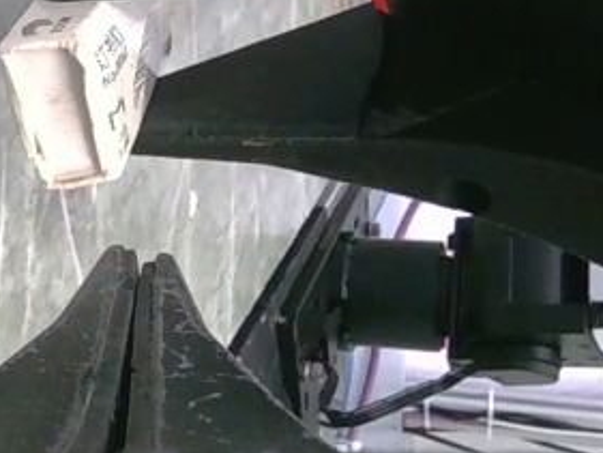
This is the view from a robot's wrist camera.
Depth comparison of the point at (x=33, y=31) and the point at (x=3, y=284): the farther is the point at (x=3, y=284).
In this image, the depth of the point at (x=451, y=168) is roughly 17.3 centimetres.
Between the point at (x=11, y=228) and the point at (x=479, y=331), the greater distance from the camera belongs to the point at (x=479, y=331).
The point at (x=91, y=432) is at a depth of 7.7 centimetres.
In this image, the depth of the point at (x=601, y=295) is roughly 48.0 centimetres.
